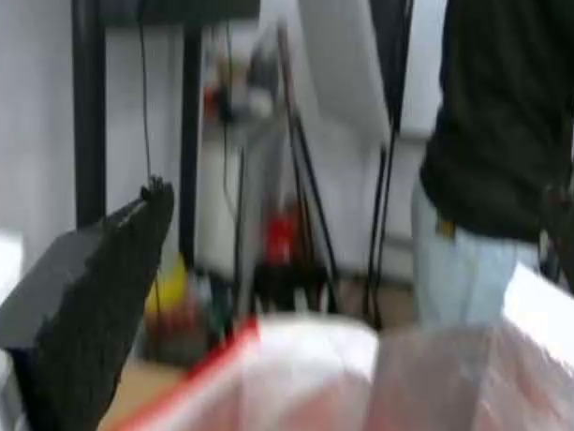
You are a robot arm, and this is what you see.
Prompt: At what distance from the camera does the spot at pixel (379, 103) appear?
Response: 60.8 in, roughly.

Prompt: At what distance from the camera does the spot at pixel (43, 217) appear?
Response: 34.6 in, roughly.

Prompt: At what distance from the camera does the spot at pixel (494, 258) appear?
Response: 35.7 in, roughly.

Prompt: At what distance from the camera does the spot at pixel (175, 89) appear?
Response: 50.0 in, roughly.

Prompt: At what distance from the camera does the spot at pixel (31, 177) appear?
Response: 33.0 in, roughly.

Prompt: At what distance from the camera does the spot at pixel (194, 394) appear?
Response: 11.0 in, roughly.

